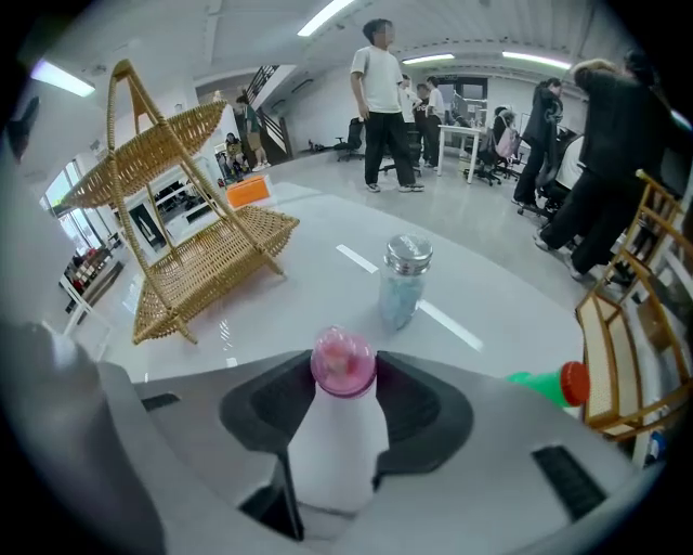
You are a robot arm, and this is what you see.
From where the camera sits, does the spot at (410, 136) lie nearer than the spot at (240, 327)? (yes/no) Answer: no
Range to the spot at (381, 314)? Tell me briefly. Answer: Approximately 16.8 cm.
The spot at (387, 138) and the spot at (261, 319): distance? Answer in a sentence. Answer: It comes to 204.4 cm.
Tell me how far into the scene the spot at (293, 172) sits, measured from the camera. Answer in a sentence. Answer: That's 337.1 cm.
